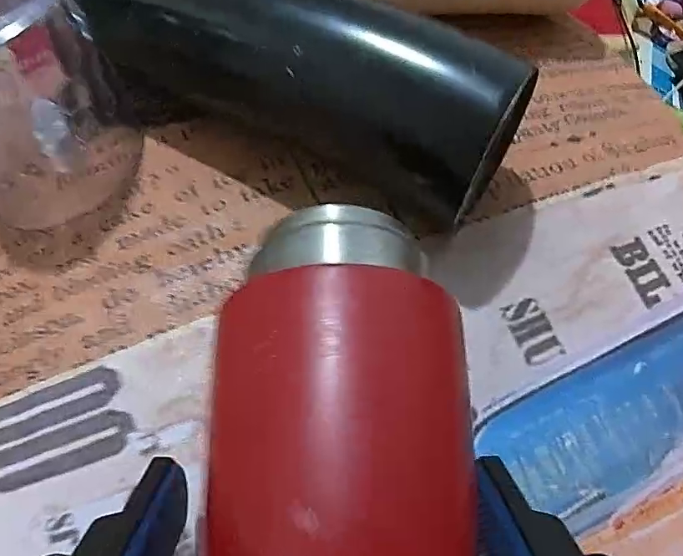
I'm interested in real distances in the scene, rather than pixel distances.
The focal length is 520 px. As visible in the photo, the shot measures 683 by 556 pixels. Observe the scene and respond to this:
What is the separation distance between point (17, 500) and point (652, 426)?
0.696 ft

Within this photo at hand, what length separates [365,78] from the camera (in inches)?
5.62

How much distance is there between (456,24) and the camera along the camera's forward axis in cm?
24.9

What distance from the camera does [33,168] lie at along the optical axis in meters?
0.16

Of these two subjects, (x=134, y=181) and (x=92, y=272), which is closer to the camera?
(x=92, y=272)

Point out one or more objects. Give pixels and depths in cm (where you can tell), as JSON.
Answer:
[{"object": "black flask", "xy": [292, 64], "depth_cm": 15.0}, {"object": "red cup", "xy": [340, 508], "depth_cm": 7.7}, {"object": "clear mug", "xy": [34, 105]}, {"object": "newspaper-print table", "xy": [618, 382], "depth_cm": 15.5}]

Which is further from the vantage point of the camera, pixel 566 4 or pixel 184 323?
pixel 566 4

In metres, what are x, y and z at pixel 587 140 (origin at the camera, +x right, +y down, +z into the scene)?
(0.112, -0.065, 0.211)

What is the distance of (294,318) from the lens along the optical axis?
3.72 inches

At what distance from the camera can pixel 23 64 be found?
0.13 metres

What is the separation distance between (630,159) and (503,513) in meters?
0.19

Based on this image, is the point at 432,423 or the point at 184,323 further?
the point at 184,323

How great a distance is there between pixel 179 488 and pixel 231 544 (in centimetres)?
2.4

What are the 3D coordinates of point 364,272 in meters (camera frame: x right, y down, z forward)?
(0.004, -0.001, 0.099)

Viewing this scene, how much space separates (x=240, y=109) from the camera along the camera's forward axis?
6.71 inches

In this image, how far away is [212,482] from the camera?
9.0 cm

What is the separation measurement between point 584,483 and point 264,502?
0.11 metres

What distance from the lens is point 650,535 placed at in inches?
5.08
